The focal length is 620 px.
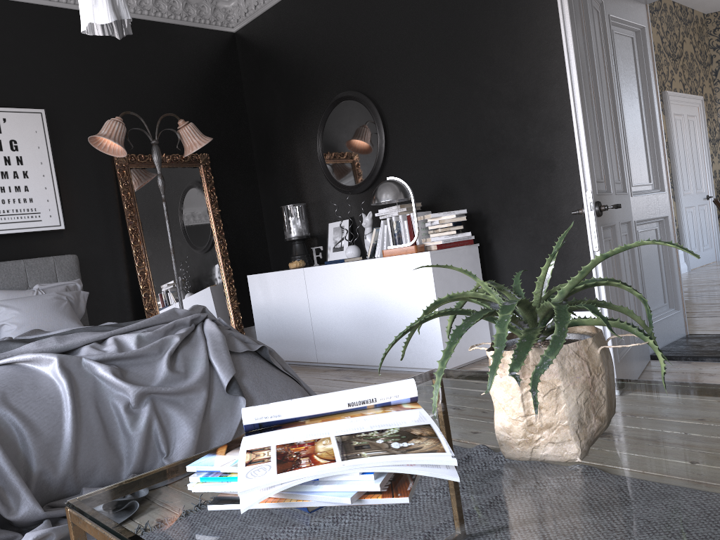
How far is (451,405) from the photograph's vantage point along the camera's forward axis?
1.47m

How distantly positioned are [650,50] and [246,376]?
139 inches

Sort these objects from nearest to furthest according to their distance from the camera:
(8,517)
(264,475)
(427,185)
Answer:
(264,475), (8,517), (427,185)

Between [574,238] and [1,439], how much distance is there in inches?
138

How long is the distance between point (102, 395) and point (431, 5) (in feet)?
12.2

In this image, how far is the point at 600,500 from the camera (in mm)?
863

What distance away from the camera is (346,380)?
476cm

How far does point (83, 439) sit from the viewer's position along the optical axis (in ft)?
9.19

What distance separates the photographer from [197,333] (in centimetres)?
346

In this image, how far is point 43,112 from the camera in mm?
5423

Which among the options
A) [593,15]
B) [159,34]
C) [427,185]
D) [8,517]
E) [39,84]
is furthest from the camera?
[159,34]

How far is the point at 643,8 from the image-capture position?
4315 mm

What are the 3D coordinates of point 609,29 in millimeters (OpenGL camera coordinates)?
(1584, 1601, -3950)

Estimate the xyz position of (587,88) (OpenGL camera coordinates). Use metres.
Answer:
(1.19, 1.02, -3.27)

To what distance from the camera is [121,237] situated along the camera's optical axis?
19.2 ft

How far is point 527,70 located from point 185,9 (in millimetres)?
3853

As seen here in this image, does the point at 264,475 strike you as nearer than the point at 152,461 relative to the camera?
Yes

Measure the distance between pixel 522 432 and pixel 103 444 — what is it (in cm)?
238

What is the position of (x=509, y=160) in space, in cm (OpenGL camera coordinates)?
(108, 88, -452)

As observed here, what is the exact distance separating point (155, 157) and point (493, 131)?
2.88 metres

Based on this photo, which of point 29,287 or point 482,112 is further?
point 29,287

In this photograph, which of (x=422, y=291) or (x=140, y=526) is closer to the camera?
(x=140, y=526)

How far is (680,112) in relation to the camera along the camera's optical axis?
8.98 metres
